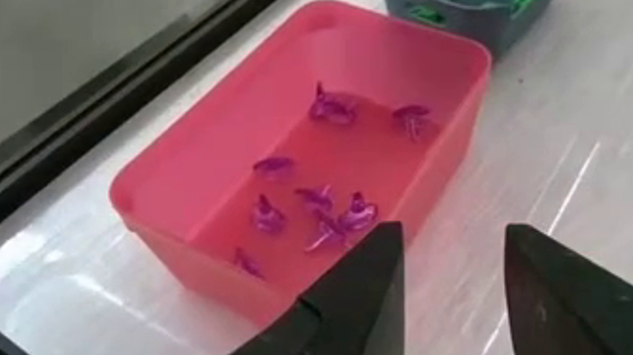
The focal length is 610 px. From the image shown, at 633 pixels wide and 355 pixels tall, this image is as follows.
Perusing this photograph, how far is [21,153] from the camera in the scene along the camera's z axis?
0.399 meters

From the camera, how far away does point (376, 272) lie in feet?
0.276

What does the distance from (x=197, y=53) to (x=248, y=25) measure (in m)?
0.050

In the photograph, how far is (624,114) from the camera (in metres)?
0.375

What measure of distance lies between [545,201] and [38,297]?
10.98 inches

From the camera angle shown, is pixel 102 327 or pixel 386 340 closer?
pixel 386 340

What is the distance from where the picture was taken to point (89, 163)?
40.6 centimetres

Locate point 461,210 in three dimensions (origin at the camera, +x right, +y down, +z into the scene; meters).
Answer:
(0.084, 0.019, 0.343)

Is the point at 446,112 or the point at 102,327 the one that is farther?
the point at 446,112

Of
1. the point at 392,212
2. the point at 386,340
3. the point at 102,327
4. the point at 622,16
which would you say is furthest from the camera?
the point at 622,16

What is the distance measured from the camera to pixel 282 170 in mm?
371

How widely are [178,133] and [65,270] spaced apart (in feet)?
0.337

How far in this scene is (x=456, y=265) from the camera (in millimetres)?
321

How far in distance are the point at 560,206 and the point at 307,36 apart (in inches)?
7.30

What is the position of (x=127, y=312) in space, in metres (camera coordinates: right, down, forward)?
(-0.094, 0.068, 0.331)

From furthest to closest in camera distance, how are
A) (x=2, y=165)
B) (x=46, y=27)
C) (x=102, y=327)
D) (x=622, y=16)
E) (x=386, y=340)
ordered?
1. (x=46, y=27)
2. (x=622, y=16)
3. (x=2, y=165)
4. (x=102, y=327)
5. (x=386, y=340)

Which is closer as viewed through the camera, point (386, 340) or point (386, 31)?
point (386, 340)

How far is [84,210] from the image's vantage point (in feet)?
1.248

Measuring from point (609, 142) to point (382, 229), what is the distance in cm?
31.1

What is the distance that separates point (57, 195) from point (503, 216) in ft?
0.868

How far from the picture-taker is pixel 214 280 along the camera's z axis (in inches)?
11.31

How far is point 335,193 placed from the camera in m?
0.360

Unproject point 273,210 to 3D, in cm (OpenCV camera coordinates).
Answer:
(-2.3, 1.8, 35.2)
